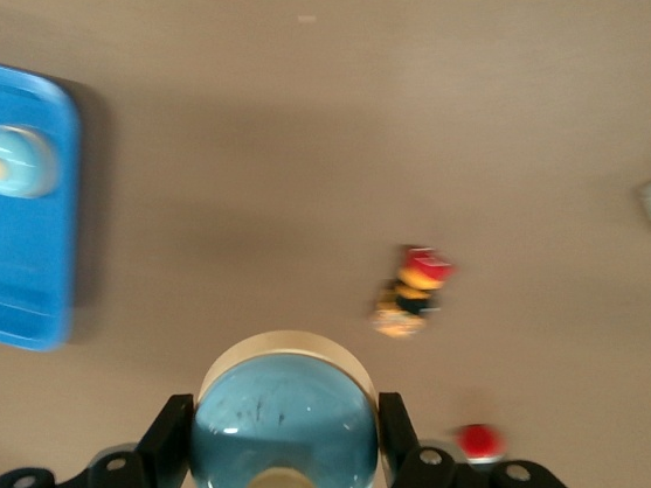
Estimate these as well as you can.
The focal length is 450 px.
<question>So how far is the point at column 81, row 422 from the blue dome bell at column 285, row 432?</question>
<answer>48.4 centimetres</answer>
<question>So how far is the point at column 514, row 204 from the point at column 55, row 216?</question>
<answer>41.7 centimetres</answer>
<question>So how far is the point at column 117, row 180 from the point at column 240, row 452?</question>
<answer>35.0 centimetres</answer>
